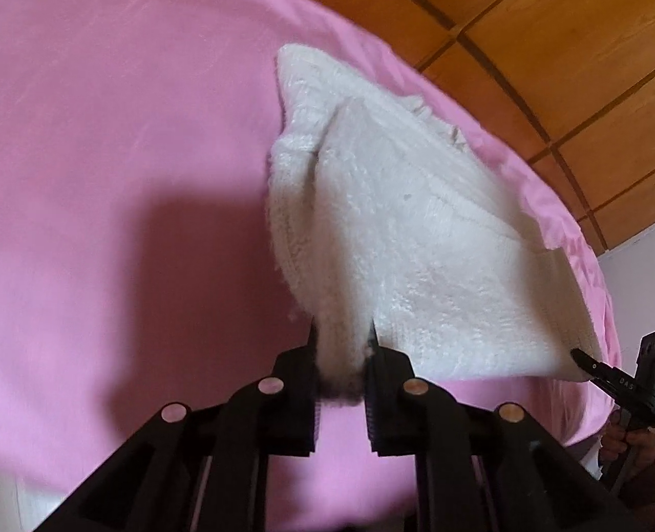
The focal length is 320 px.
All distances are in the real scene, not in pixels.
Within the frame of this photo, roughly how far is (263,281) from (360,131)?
0.507 feet

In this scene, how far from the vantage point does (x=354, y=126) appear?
0.239 m

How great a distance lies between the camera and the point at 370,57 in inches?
15.74

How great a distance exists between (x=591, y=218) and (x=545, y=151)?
0.399 metres

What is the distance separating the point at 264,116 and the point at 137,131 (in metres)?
0.101

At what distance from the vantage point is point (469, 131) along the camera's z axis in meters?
0.537

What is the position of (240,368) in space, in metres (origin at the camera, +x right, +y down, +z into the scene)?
(-0.040, 0.048, 0.137)

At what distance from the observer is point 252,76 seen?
0.754 ft

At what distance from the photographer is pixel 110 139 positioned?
0.447 feet

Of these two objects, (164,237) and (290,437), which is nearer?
(290,437)

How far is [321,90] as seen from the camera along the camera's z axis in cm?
24.4

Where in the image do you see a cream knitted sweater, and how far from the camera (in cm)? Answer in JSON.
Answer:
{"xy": [421, 235], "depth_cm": 23.8}

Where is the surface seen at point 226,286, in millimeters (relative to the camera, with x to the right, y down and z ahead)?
(-50, 11, 150)

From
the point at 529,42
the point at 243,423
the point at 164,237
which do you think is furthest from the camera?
the point at 529,42

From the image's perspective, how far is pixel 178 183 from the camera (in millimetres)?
155

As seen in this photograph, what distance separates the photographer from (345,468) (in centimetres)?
14.3

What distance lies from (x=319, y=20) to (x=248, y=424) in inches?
19.26

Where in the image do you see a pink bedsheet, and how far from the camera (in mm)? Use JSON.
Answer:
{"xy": [83, 137], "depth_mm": 125}
